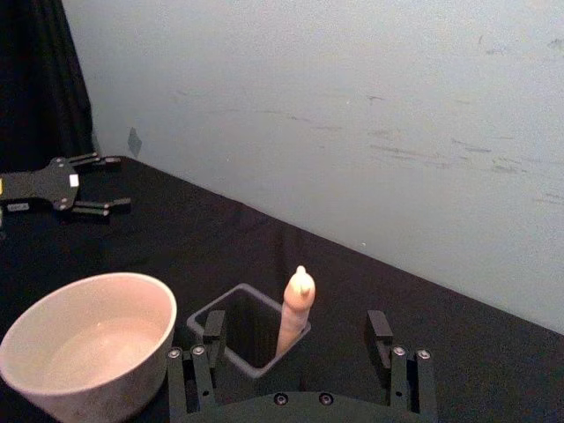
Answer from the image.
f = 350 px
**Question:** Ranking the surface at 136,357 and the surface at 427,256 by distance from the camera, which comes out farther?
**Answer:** The surface at 427,256.

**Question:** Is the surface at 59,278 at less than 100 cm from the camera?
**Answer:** Yes.

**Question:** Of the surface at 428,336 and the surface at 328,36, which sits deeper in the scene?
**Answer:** The surface at 328,36.

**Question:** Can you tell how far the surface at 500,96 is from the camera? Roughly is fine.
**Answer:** 34 cm.

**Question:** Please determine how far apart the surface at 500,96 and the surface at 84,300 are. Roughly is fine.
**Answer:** 45 cm.

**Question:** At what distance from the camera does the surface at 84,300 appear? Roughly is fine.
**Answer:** 33 cm.

